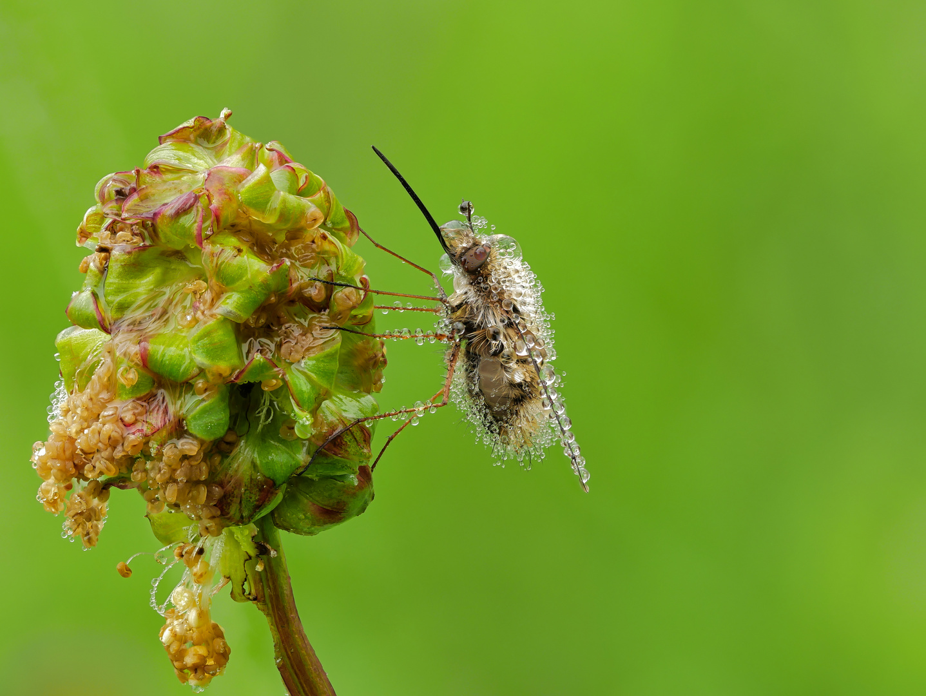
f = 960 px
Question: Looking at this photo, what's the depth of the bee fly at (490, 344)?
Answer: Around 4 cm.

